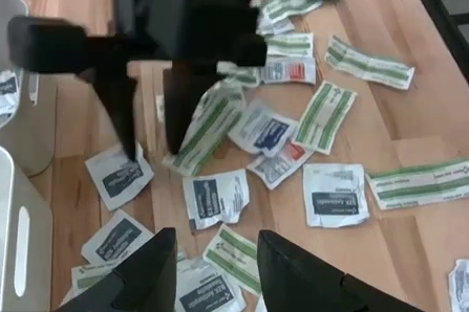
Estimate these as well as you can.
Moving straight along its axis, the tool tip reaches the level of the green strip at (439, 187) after one hundred seventy-two millimetres.
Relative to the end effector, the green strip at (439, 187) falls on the right.
